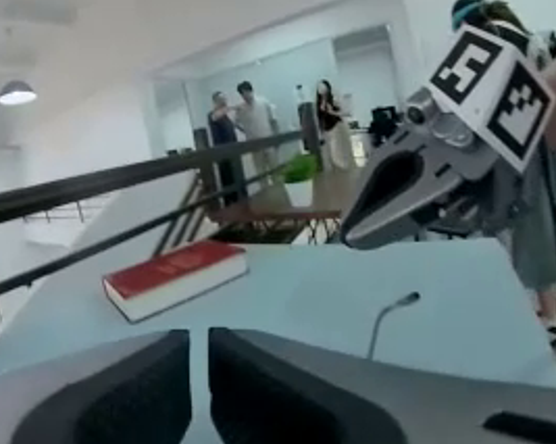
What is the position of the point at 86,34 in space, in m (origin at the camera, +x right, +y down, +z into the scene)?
(-2.997, -3.058, 3.875)

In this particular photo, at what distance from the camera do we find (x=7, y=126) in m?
5.14

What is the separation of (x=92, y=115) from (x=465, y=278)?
5.48 meters

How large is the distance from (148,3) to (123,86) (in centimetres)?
131.5

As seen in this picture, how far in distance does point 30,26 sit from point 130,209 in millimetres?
3783

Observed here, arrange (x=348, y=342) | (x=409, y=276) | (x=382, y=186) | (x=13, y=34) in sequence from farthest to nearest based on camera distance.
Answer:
(x=13, y=34)
(x=409, y=276)
(x=348, y=342)
(x=382, y=186)

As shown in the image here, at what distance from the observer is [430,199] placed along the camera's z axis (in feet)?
0.74

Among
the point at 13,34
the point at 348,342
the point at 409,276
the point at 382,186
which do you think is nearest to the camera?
the point at 382,186

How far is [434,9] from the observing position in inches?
118.12

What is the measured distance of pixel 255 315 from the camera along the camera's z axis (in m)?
0.51

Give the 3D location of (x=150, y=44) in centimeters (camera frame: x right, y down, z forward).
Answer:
(-167.9, -247.0, 366.1)

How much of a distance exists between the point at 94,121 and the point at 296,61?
143.75 inches

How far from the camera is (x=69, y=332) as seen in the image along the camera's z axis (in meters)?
0.48

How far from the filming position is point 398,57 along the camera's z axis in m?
4.00

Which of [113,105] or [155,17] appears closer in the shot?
[155,17]

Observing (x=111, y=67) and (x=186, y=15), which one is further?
(x=111, y=67)

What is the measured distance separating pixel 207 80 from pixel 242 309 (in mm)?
5818

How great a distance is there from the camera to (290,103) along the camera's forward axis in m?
5.29

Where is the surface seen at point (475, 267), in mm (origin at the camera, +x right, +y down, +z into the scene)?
(343, 83, 529)

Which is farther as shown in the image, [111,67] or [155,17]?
[111,67]

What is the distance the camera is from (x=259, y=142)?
78.57 inches

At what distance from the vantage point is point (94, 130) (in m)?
4.51

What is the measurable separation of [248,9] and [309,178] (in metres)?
2.98
